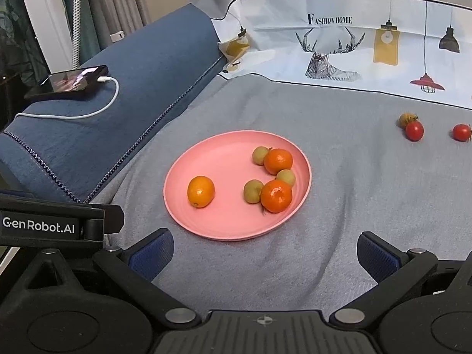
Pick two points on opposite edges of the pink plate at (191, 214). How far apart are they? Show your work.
Actual size ~ 19.5 cm
Opposite edges: (163, 185), (311, 185)
Size in pixels = 311 - 163 = 148 px
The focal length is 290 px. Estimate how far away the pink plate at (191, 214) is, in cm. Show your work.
Depth = focal length * actual size / size in pixels = 290 * 19.5 / 148 = 38.2 cm
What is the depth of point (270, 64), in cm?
65.2
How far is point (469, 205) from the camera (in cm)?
31.3
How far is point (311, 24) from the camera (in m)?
0.647
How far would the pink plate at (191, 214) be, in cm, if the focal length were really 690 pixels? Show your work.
Depth = focal length * actual size / size in pixels = 690 * 19.5 / 148 = 90.9 cm
